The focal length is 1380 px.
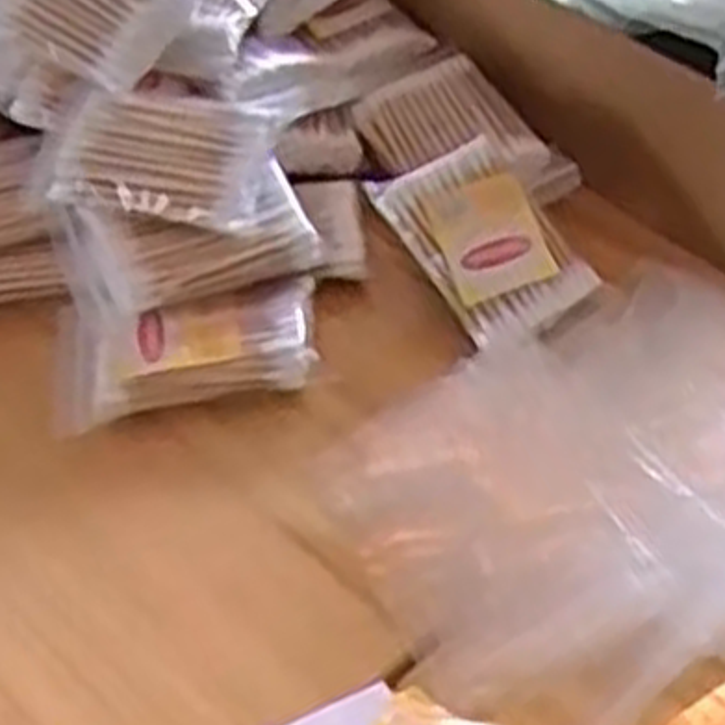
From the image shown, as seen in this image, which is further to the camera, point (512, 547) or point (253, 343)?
point (253, 343)

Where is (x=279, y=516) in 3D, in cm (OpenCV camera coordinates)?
(-2.7, 5.0, 46.1)

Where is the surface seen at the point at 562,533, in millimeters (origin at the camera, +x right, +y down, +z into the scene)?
(63, 53, 435)

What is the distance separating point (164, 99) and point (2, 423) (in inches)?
5.43

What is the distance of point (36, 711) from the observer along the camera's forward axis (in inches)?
16.62

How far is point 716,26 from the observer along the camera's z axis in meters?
0.477

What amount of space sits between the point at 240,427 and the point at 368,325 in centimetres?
6.9

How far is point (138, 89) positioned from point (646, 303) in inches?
8.34

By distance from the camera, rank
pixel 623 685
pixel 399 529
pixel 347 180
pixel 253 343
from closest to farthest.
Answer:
pixel 623 685 → pixel 399 529 → pixel 253 343 → pixel 347 180

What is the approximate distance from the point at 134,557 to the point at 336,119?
8.33 inches

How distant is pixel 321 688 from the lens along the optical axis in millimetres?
421

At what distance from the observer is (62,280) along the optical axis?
537 mm

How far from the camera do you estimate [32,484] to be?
0.480 m

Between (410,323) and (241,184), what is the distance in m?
0.083

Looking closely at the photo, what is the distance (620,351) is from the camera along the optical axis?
0.491m

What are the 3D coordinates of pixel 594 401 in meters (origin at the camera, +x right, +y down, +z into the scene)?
(0.079, 0.013, 0.469)

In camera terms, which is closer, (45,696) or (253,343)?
(45,696)

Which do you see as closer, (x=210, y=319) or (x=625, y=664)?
(x=625, y=664)

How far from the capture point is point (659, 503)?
0.439 meters

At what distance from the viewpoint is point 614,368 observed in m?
0.483

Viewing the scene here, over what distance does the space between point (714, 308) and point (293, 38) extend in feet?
0.699

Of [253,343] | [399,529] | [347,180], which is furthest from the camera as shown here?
[347,180]

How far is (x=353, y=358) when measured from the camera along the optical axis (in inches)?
20.28
